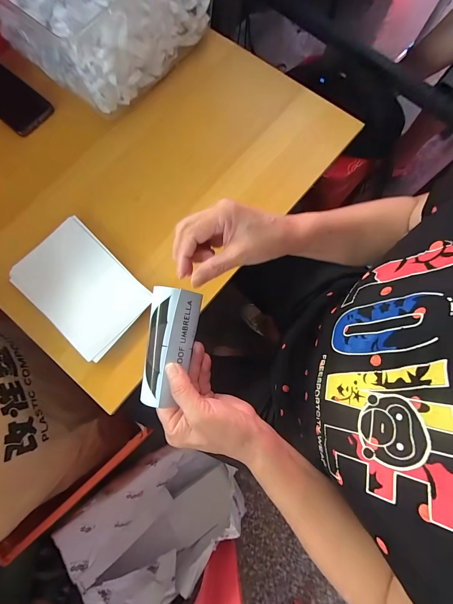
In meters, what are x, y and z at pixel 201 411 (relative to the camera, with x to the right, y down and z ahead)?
(-0.023, 0.099, 0.247)

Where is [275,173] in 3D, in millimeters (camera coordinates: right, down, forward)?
(81, -214, 482)

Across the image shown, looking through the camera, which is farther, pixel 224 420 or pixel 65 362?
pixel 65 362

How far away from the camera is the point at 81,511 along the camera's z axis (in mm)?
639

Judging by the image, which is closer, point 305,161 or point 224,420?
point 224,420

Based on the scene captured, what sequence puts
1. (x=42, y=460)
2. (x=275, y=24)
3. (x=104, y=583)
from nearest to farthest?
(x=42, y=460) → (x=104, y=583) → (x=275, y=24)

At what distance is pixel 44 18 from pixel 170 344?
1.709 ft

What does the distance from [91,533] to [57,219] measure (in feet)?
2.357

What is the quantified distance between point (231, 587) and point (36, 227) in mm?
779

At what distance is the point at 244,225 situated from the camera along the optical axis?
265 millimetres

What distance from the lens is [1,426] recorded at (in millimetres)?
396

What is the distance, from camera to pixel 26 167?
454mm

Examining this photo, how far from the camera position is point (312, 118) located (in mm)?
488

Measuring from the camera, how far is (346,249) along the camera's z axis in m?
0.350

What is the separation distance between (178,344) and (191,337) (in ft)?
0.054

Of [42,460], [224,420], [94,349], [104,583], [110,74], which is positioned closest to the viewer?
[224,420]

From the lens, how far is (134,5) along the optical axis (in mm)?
394

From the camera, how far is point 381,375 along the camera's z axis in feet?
0.736

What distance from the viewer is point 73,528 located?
24.54 inches

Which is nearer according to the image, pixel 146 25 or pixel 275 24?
pixel 146 25

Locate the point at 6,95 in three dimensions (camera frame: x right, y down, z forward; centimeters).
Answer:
(-37.3, -34.8, 47.4)

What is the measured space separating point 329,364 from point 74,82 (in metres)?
0.538

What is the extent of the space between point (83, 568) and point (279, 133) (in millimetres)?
1001
